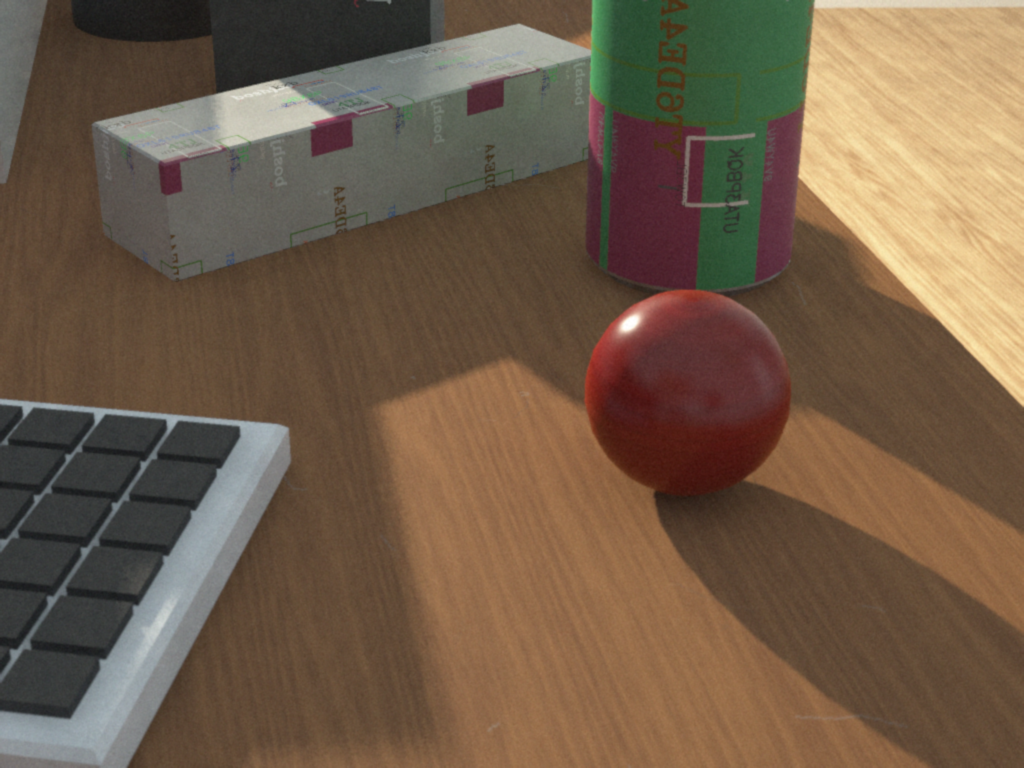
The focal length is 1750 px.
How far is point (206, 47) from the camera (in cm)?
75.7
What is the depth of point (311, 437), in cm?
46.2
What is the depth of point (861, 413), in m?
0.476
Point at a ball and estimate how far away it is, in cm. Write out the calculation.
Position in the image: (688, 392)
Endpoints: (585, 393), (790, 393)
Span in the image = 790 - 585 = 205 px
Real span ~ 4.9 cm
Depth = focal length * real span / span in the image = 1750 * 4.9 / 205 = 41.8 cm
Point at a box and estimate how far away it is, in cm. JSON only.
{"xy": [339, 148], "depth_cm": 56.7}
